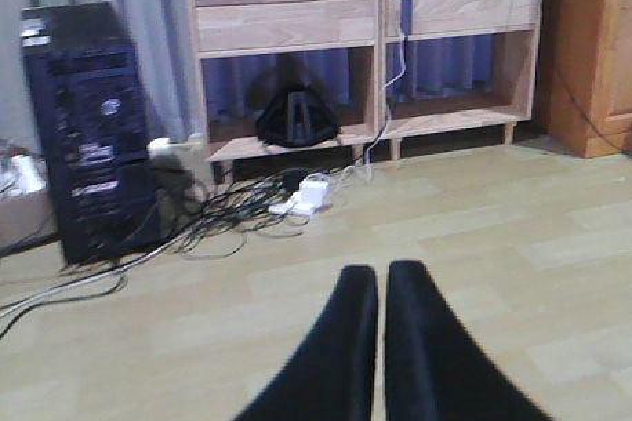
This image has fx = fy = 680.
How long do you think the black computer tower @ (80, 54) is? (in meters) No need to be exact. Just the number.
0.71

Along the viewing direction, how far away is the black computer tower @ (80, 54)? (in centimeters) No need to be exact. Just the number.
159

